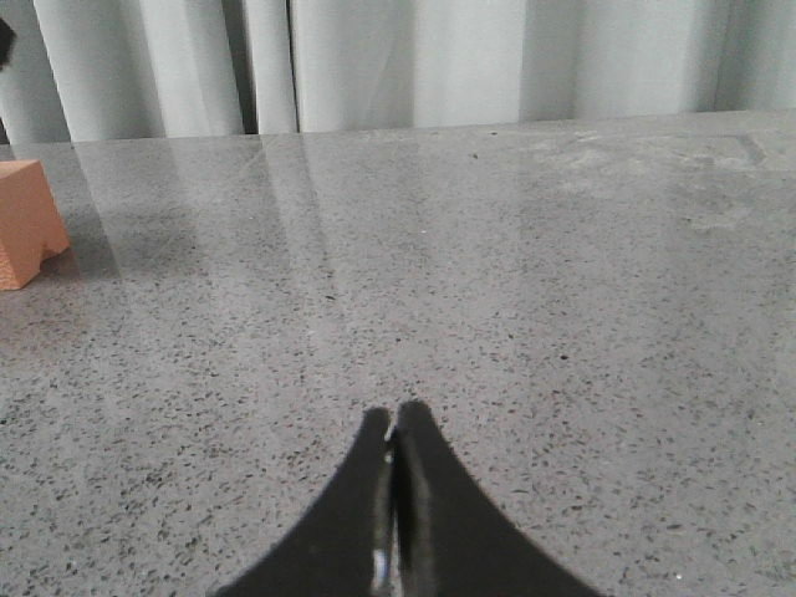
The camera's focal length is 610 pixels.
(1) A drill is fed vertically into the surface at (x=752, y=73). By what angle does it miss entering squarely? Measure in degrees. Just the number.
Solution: 88
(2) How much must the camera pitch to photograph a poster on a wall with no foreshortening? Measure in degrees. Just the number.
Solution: 29
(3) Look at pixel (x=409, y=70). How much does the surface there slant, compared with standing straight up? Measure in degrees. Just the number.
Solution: 4
